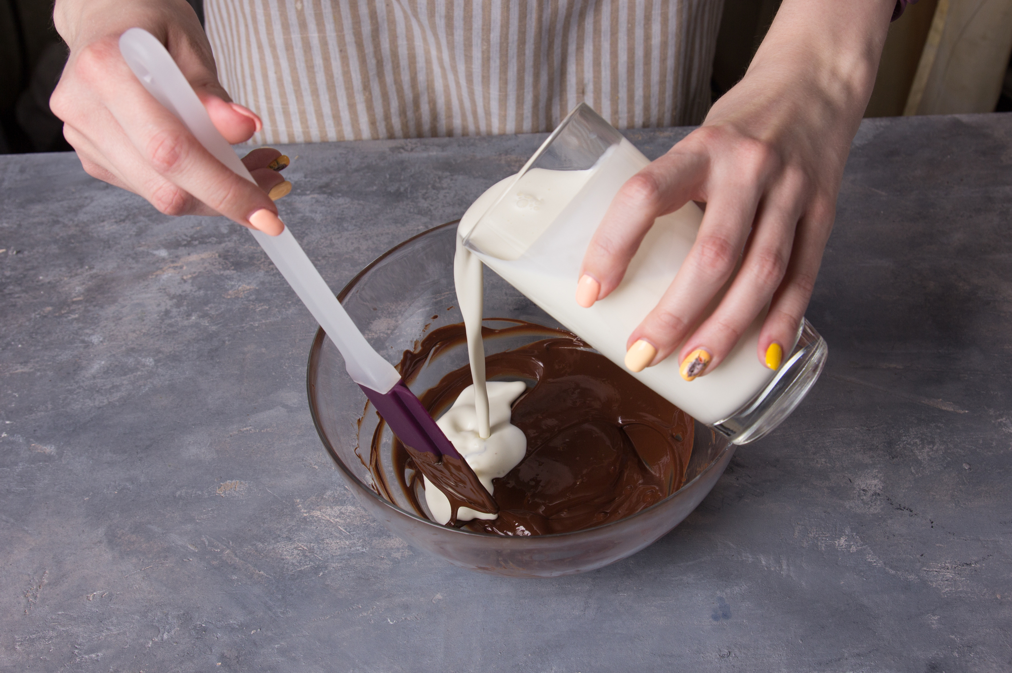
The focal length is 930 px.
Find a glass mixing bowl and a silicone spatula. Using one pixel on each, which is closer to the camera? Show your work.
Glass mixing bowl: at (354, 422), depth ≈ 45.8 cm
Silicone spatula: at (314, 291), depth ≈ 39.3 cm
Depths: 39.3 < 45.8
Answer: silicone spatula
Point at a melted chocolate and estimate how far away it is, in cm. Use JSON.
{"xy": [564, 435], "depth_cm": 46.9}
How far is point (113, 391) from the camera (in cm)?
51.2
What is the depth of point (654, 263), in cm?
35.9
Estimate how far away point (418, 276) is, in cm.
49.8
